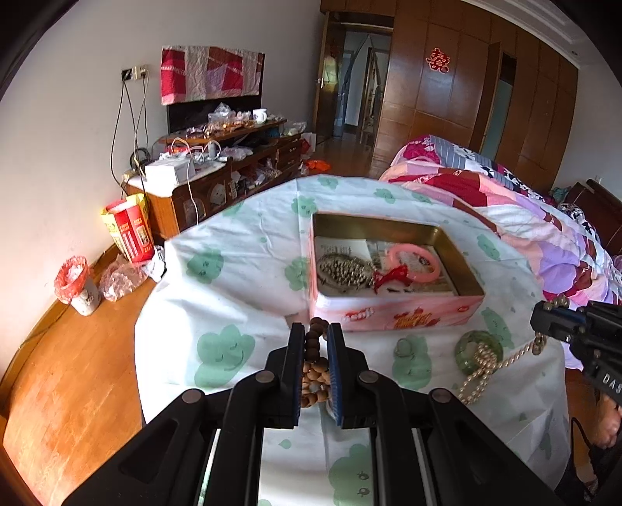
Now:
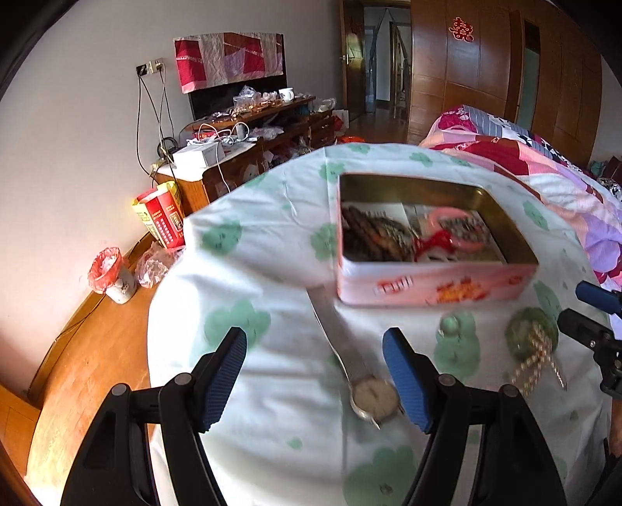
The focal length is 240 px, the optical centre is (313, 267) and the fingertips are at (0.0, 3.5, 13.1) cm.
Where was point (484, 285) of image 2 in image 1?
[435, 314]
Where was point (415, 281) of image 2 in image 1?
[376, 311]
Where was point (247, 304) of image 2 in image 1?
[234, 329]
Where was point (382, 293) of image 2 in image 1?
[348, 321]
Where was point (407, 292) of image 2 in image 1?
[369, 319]
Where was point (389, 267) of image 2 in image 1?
[354, 300]
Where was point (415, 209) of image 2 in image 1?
[377, 245]
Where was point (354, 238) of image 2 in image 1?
[323, 272]
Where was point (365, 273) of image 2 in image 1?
[335, 305]
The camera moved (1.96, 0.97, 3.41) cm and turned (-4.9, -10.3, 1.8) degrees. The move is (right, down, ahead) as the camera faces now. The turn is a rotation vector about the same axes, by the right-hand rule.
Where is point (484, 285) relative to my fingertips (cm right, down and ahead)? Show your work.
Match in image 1: (435, 314)
Lens distortion: too large to triangulate
Estimated depth ≈ 16.7 cm
Right of the camera ≈ 14.7 cm
Down from the camera ≈ 1.5 cm
Offset = (right, down, depth) − fingertips = (14.7, 1.5, 16.7) − (0.0, 3.5, 13.1) = (14.7, -2.0, 3.6) cm
Is that point where the fingertips would close? no
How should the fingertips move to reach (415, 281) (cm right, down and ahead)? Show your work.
Match in image 1: (376, 311)
Lens distortion: too large to triangulate
Estimated depth ≈ 16.7 cm
Right of the camera ≈ 7.6 cm
Down from the camera ≈ 1.0 cm
Offset = (right, down, depth) − fingertips = (7.6, 1.0, 16.7) − (0.0, 3.5, 13.1) = (7.6, -2.5, 3.6) cm
Is that point where the fingertips would close? no
